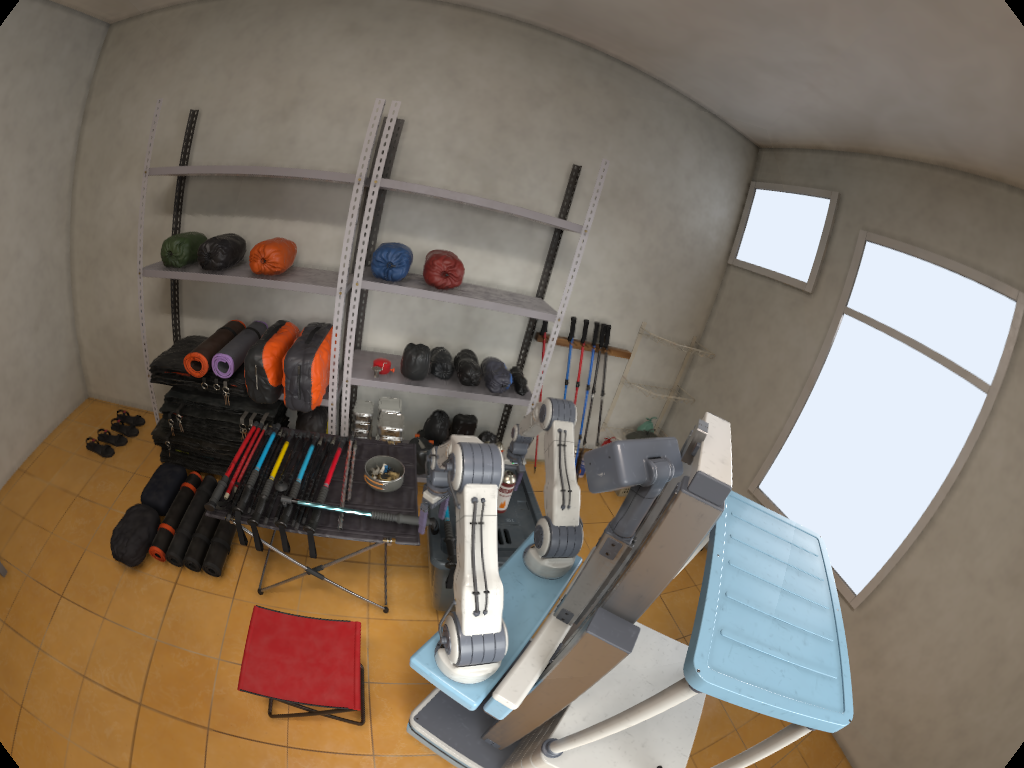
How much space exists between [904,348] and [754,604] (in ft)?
5.560

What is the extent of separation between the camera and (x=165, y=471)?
1334 mm

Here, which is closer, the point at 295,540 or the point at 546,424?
the point at 546,424

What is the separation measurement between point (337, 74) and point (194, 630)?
8.489 feet

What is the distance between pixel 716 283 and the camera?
2.348m

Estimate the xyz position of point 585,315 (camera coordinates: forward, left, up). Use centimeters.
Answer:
(224.0, -44.8, 41.8)

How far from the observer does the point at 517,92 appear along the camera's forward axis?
1.553 meters

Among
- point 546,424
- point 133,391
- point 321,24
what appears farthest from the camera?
point 133,391

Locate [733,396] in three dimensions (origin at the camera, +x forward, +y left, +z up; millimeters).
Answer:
(2177, -1453, -82)

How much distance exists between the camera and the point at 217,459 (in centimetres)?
153.4

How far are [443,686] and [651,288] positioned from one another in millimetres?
2320

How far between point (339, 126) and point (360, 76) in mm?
292

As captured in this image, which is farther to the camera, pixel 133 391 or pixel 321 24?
pixel 133 391

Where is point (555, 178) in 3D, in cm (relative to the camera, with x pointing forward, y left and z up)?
(182.1, -23.5, 111.2)

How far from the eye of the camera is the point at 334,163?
1525mm

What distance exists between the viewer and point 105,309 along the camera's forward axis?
4.550 ft

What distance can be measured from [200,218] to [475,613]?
226.4cm

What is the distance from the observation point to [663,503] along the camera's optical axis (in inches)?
24.80

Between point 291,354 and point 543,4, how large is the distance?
203.4 centimetres

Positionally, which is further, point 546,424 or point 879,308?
point 879,308

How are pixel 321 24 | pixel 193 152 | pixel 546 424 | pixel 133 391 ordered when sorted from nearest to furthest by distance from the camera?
pixel 546 424
pixel 321 24
pixel 193 152
pixel 133 391

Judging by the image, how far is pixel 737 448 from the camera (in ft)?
6.836

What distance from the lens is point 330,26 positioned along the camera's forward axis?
1.138 m
